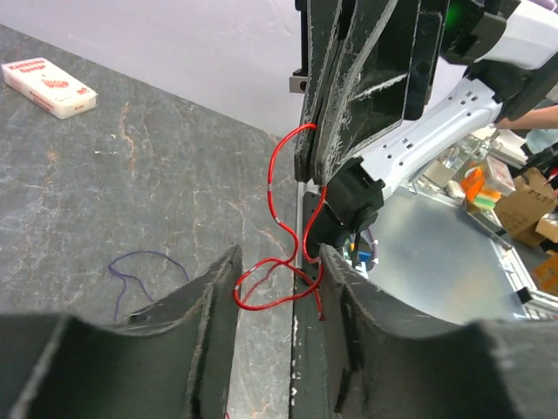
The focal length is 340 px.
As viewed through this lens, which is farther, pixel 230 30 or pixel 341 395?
pixel 230 30

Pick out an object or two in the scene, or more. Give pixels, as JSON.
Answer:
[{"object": "thin red cable", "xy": [270, 197]}]

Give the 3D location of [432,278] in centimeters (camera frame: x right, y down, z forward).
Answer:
(27.2, 12.4, 62.5)

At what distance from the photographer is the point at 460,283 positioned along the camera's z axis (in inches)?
25.63

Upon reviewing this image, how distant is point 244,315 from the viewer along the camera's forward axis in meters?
0.425

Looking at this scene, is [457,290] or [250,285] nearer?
[250,285]

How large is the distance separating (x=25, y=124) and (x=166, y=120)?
0.681ft

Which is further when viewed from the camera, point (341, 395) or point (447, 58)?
point (447, 58)

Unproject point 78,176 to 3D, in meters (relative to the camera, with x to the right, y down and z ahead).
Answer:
(-0.278, -0.045, 0.456)

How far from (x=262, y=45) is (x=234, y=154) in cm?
21.5

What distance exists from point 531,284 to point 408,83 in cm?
79.0

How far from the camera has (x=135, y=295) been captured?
1.262 ft

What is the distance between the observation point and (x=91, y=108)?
1.809 ft

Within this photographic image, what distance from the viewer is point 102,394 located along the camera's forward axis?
0.132ft

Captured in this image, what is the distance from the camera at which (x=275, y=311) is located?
0.447 meters

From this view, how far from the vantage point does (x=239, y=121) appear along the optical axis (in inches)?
27.94

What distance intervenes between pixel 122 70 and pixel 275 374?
0.633 metres

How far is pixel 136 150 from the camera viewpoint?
53.3cm
